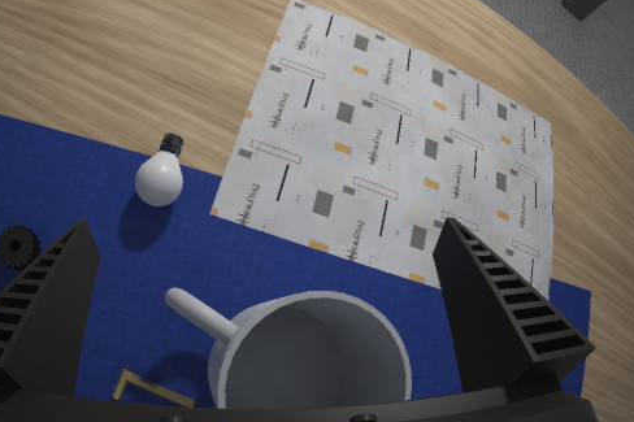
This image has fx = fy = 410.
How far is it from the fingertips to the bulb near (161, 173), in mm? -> 131
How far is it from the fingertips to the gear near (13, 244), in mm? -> 190
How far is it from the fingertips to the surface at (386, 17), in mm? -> 314
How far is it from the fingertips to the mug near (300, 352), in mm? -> 149
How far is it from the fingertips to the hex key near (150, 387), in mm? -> 154
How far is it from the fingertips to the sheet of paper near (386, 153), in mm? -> 207
